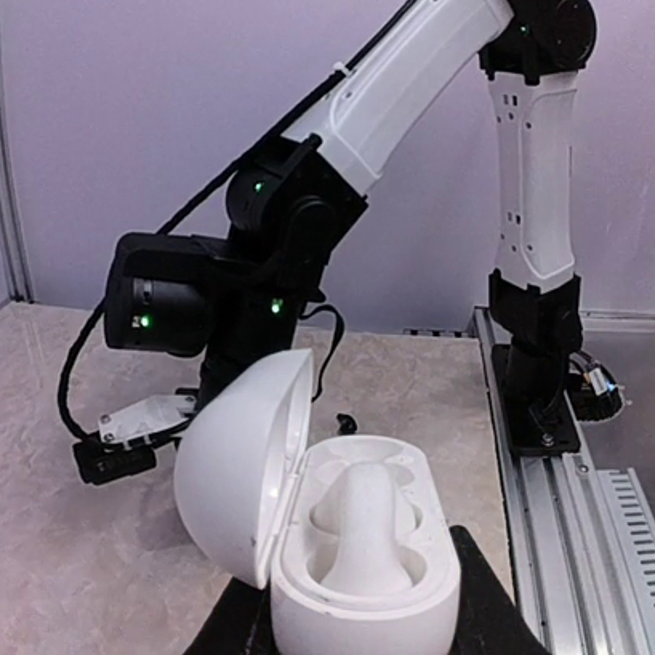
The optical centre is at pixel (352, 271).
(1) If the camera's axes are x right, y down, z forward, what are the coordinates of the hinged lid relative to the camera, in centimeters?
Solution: [-1.6, 2.5, 7.7]
